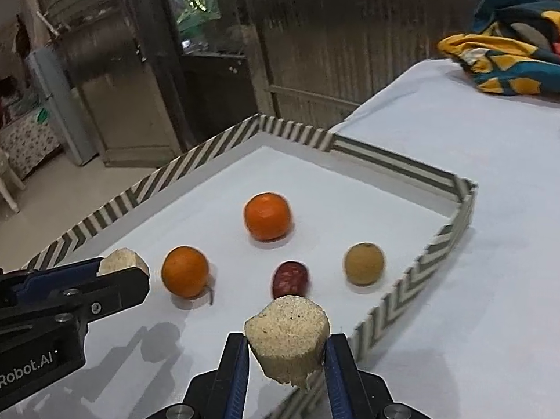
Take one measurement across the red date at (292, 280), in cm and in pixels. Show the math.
Actual size ≈ 2.1 cm
Edge pixels: (272, 280), (309, 280)
Size in pixels = 309 − 272 = 37 px
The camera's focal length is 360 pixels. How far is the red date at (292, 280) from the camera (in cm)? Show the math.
Distance from the camera = focal length × actual size ÷ size in pixels = 360 × 2.1 ÷ 37 = 20.4 cm
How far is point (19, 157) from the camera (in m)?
2.467
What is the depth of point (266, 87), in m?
1.127
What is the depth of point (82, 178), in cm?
228.5
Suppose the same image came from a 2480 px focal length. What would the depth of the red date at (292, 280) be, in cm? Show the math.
Distance from the camera = focal length × actual size ÷ size in pixels = 2480 × 2.1 ÷ 37 = 140.8 cm
